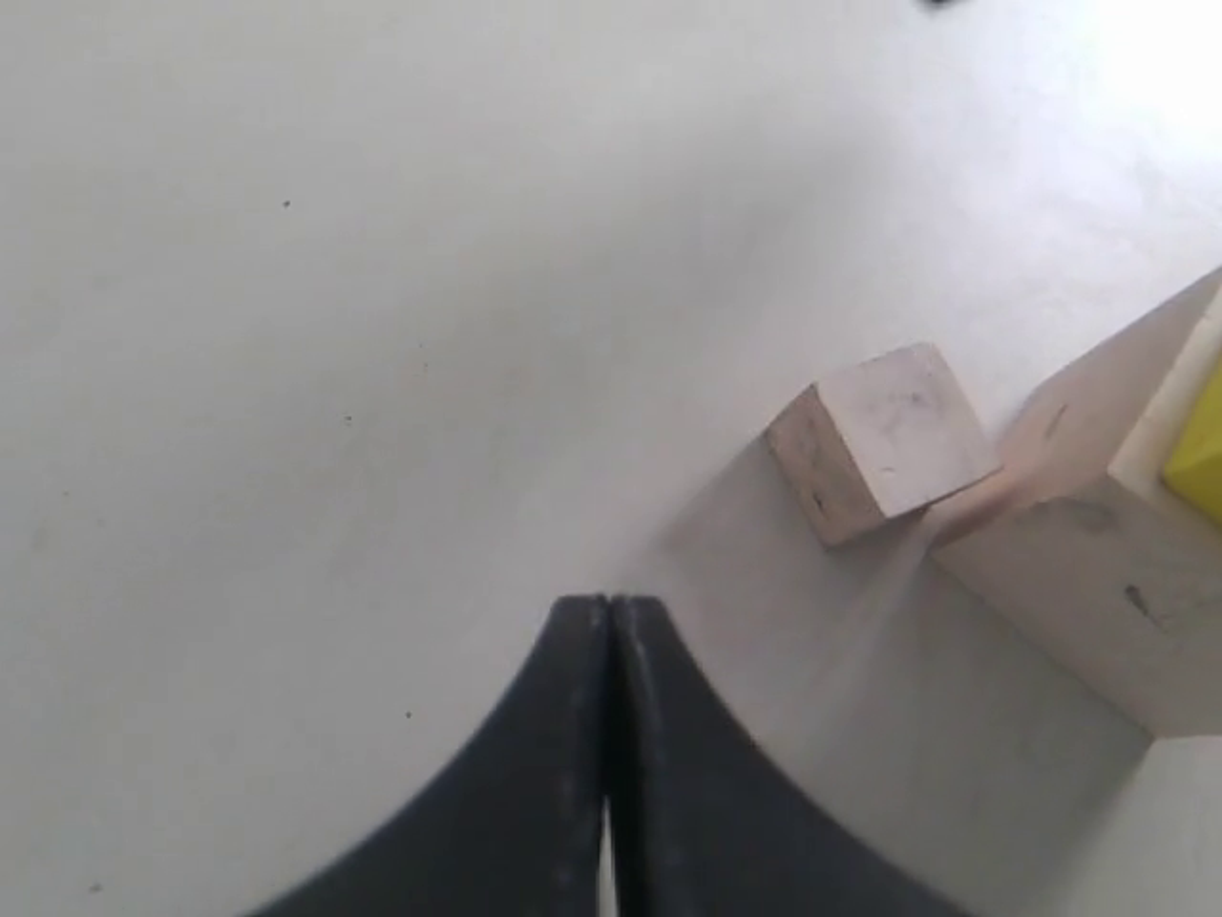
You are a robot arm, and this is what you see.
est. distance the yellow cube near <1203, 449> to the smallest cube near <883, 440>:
7 cm
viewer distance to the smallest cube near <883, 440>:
24 cm
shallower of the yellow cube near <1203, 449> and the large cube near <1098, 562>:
the yellow cube
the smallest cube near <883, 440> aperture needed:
5 cm
